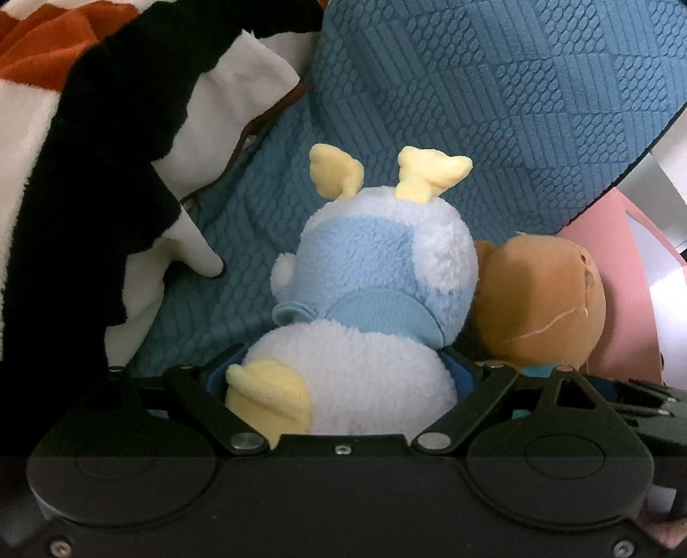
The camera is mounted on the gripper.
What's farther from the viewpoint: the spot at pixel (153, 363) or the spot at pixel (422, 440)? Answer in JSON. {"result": "spot at pixel (153, 363)"}
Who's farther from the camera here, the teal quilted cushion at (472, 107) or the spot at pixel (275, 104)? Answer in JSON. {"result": "teal quilted cushion at (472, 107)"}
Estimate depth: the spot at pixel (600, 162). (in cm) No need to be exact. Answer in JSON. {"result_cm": 28}
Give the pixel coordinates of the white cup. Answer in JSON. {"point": null}
